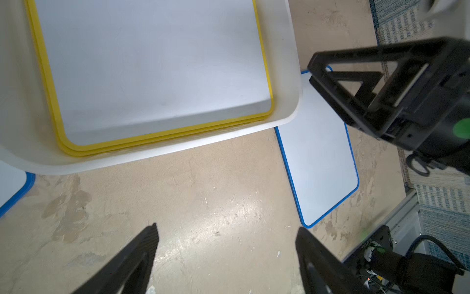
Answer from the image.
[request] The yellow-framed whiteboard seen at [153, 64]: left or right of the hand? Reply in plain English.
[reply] The yellow-framed whiteboard seen at [153, 64] is positioned to the gripper's left.
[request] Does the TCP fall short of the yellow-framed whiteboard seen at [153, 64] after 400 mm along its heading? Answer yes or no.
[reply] No
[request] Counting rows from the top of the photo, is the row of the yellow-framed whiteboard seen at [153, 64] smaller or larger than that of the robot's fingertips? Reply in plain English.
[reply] The row number is smaller for the yellow-framed whiteboard seen at [153, 64].
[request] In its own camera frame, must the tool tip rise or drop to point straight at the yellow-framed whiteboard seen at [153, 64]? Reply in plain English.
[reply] Going by the hand-eye camera, the hand must shift toward the yellow-framed whiteboard seen at [153, 64] up.
